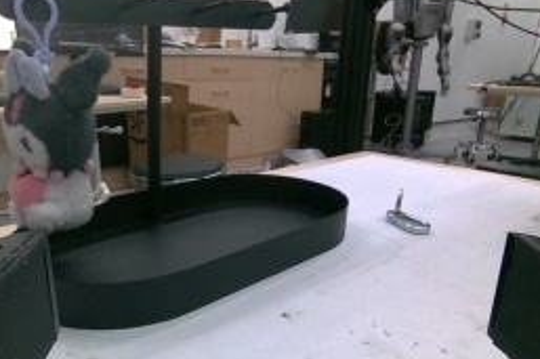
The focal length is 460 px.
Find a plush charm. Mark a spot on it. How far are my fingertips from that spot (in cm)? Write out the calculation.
Where the fingertips would meet: at (266, 254), depth: about 11.4 cm
Plush charm: at (49, 110), depth: about 28.7 cm
Ahead = object depth - fingertip depth = 28.7 - 11.4 = 17.3 cm
Right of the fingertips: about -12.2 cm
Down from the fingertips: about -8.0 cm
Distance = sqrt(ahead^2 + right^2 + down^2) = sqrt(17.3^2 + (-12.2)^2 + (-8.0)^2) = 22.6 cm
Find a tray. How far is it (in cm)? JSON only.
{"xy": [162, 255], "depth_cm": 36.2}
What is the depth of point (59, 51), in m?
1.798
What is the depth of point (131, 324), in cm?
26.2
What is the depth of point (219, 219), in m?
0.440
